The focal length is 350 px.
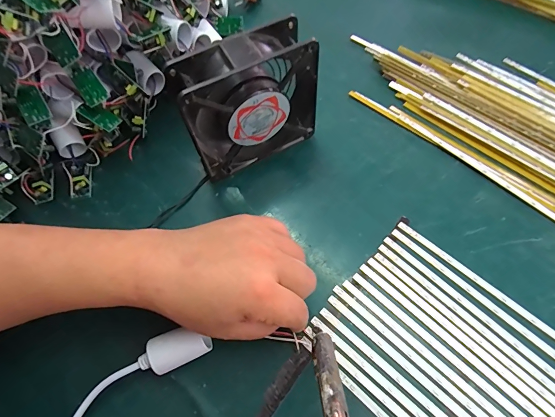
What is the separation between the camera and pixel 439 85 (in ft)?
1.25

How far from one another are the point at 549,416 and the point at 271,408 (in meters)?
0.20

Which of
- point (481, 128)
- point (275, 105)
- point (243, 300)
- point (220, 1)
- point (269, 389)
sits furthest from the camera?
point (220, 1)

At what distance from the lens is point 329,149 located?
0.37m

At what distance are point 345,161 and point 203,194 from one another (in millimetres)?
150

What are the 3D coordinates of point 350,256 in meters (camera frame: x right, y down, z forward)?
(0.065, 0.043, 0.314)

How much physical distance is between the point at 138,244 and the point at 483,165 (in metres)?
0.32

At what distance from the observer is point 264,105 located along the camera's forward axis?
30.3 centimetres

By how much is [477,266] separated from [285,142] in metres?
0.21

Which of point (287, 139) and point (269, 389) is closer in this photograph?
point (269, 389)

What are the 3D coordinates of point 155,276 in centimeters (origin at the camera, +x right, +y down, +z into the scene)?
(-7.9, 4.4, 22.9)

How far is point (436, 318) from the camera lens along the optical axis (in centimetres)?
28.6

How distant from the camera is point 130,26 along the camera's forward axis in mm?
347

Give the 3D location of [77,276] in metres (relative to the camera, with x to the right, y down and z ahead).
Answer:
(-0.128, 0.044, 0.227)

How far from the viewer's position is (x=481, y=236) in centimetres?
31.5

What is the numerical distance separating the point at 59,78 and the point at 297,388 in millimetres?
353

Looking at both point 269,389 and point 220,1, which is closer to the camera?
point 269,389

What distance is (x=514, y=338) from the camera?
0.28 metres

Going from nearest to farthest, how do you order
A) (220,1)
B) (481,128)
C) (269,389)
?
(269,389) → (481,128) → (220,1)

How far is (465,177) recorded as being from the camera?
34.3 cm

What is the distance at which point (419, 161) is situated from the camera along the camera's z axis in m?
0.36

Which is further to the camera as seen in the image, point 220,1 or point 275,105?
point 220,1

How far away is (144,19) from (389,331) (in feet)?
1.22
